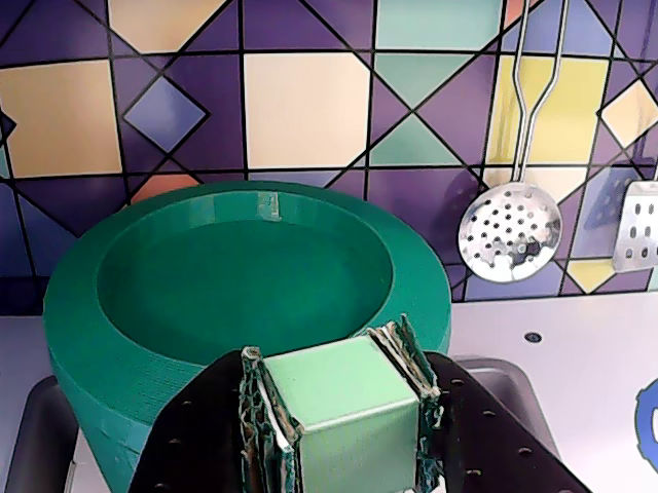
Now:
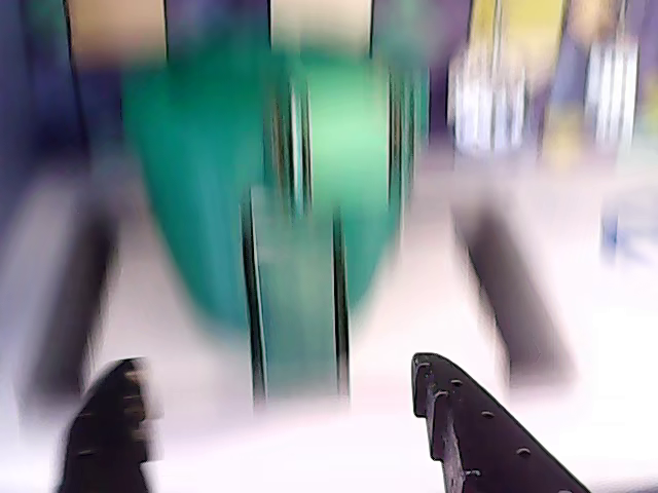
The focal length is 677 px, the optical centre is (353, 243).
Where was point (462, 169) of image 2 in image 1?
[473, 319]
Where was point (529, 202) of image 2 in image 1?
[553, 360]
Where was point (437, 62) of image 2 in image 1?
[444, 202]
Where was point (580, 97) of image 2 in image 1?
[606, 233]
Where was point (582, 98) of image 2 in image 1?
[608, 234]
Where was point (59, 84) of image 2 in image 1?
[8, 234]
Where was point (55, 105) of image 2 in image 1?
[4, 256]
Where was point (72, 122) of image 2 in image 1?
[24, 275]
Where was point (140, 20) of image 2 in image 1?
[99, 163]
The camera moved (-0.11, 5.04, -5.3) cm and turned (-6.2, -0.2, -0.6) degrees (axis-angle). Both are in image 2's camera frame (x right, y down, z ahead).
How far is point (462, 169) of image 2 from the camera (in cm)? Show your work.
In image 1: (473, 319)
Lens distortion: small
Corrected for the turn = (473, 319) rotated by (6.2, 0.2, 0.6) degrees = (474, 247)
Shift in y = 247 - 169 = 78 px
Pixels from centre = 247 - 243 = 4 px
Depth = (focal length * move down - pixels from centre * move ahead) / shift = (677 * 5.04 - 4 * (-5.3)) / 78 = (3412.08 - (-21.2)) / 78 = 3433.28 / 78 = 44.0 cm
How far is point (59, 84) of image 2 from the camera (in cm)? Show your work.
In image 1: (8, 234)
Lens distortion: too large to triangulate
Depth: about 37.6 cm
